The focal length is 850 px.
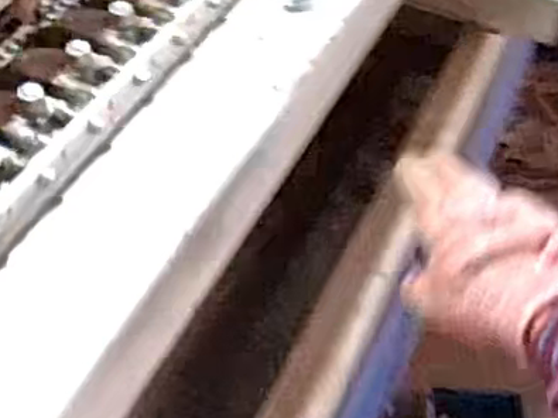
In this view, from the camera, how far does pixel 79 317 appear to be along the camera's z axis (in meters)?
0.54

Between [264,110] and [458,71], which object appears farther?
[458,71]

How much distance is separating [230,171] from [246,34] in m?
0.16

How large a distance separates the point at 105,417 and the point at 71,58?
27.2 cm

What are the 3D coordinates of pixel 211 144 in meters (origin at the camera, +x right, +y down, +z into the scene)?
(-0.052, -0.050, 0.648)

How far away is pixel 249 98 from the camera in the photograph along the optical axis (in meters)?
0.68

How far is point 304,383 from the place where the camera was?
76.9 cm

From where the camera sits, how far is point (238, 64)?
0.70m

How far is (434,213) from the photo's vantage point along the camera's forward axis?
1.836 feet

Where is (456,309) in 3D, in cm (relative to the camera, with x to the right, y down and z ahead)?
(10.7, 5.9, 52.8)

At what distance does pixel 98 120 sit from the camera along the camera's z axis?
62.7cm

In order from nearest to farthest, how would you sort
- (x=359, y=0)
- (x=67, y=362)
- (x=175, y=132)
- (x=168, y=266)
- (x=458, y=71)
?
(x=67, y=362) → (x=168, y=266) → (x=175, y=132) → (x=359, y=0) → (x=458, y=71)

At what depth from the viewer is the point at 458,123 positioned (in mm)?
1027

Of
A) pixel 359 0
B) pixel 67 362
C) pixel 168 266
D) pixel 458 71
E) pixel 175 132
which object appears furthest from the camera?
pixel 458 71

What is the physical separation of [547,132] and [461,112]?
81.9 cm

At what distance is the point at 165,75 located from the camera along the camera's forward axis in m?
0.69

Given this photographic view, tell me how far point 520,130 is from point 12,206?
1378 millimetres

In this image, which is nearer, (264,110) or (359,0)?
(264,110)

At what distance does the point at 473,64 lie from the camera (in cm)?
107.8

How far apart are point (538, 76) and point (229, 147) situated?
4.165ft

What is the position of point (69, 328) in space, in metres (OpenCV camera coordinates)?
(-0.128, 0.071, 0.537)

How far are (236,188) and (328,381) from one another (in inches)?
9.86

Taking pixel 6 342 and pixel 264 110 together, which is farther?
pixel 264 110
